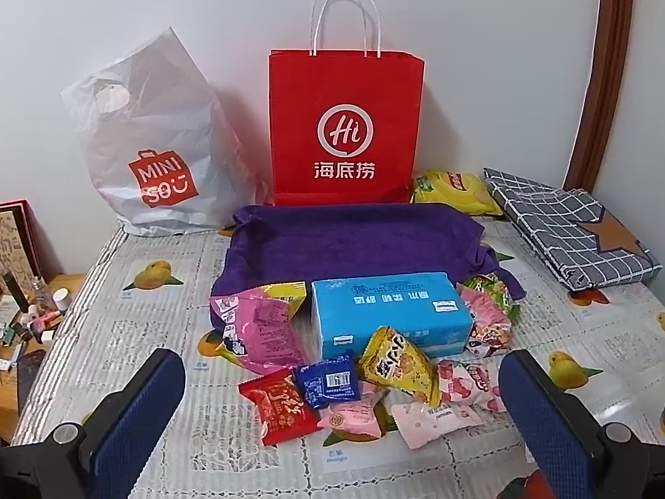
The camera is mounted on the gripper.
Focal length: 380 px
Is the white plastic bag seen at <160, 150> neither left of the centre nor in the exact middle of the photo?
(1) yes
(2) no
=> 2
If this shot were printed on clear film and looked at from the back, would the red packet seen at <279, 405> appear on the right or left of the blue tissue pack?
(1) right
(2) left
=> 1
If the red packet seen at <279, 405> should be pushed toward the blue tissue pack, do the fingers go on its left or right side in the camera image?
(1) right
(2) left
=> 2
